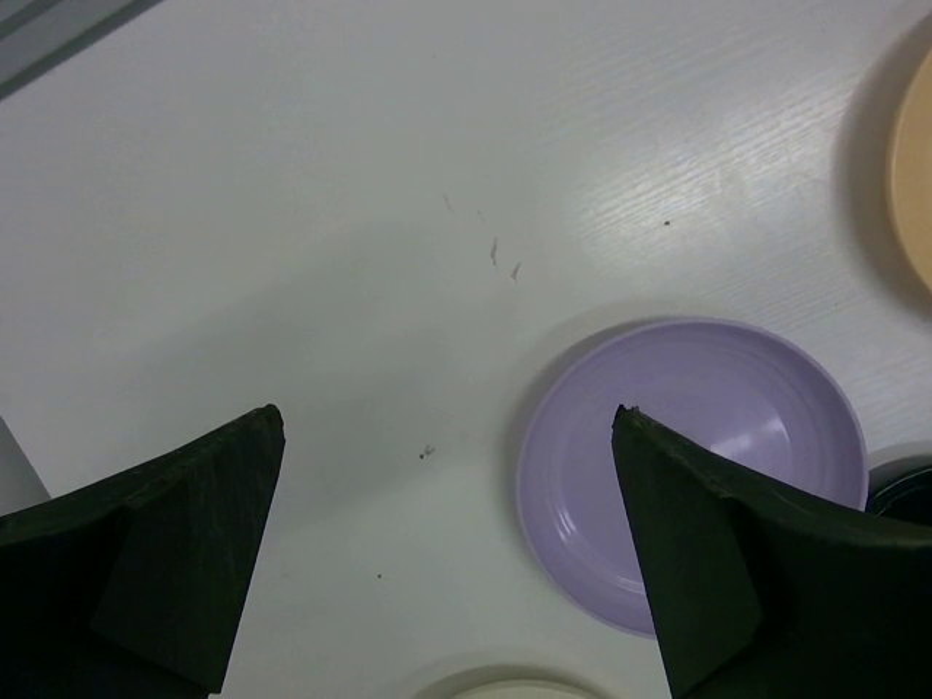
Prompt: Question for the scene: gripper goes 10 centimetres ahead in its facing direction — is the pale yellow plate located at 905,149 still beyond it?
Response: Yes

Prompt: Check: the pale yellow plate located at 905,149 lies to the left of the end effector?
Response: No

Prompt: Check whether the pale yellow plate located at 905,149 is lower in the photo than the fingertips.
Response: No

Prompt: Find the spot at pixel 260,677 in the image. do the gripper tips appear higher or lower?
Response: Higher

